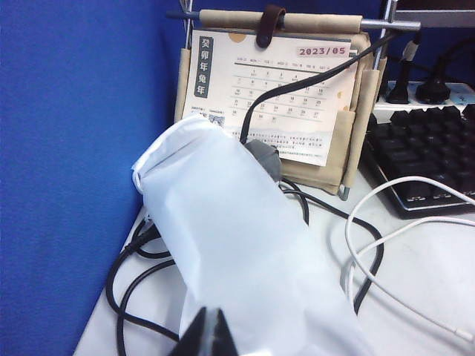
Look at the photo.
[request] In the direction the gripper is pointing, how far off is the white bag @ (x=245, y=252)? (in centimeters) Roughly is fine.
[reply] 10
